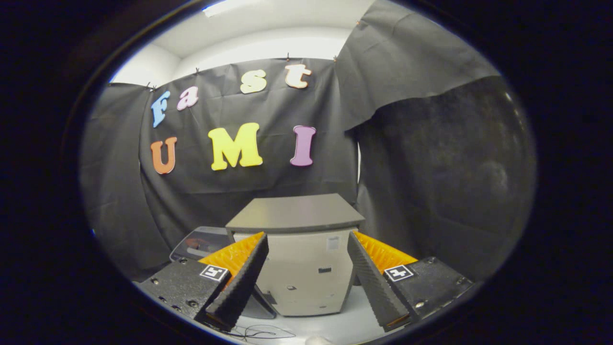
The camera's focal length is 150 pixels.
Does the surface at [245, 147] or the flat grey lid at [295, 211] sit farther from the camera? Answer in a sentence.
Looking at the surface at [245, 147] and the flat grey lid at [295, 211], the one further back is the surface at [245, 147].

For the surface at [414, 209] and the small boxy washing machine at [306, 268], whose distance to the camera is larger? Answer in a sentence.
For the surface at [414, 209] versus the small boxy washing machine at [306, 268], the deeper object is the surface at [414, 209].

Estimate depth: the surface at [211, 226]. Round it. Answer in a sentence.
The camera sees the surface at [211, 226] at a depth of 36 inches.

Between the surface at [264, 214] and the surface at [393, 201], which is at greater depth? Answer in a sentence.
Looking at the surface at [264, 214] and the surface at [393, 201], the one further back is the surface at [393, 201].

how far between the flat grey lid at [295, 211] and the small boxy washing machine at [306, 268]
Round it. Answer in a sentence.
The Euclidean distance from the flat grey lid at [295, 211] to the small boxy washing machine at [306, 268] measures 9 inches.

Quick one: depth of the surface at [266, 273]? Round it. Answer in a sentence.
In camera coordinates, the surface at [266, 273] has a depth of 16 inches.

need distance the surface at [245, 147] to the surface at [211, 226]
Round it. Answer in a sentence.
As the crow flies, the surface at [245, 147] to the surface at [211, 226] is 29 inches.

how far away is the surface at [414, 209] from the surface at [266, 273]
Round it. Answer in a sentence.
The distance of the surface at [266, 273] from the surface at [414, 209] is about 26 inches.

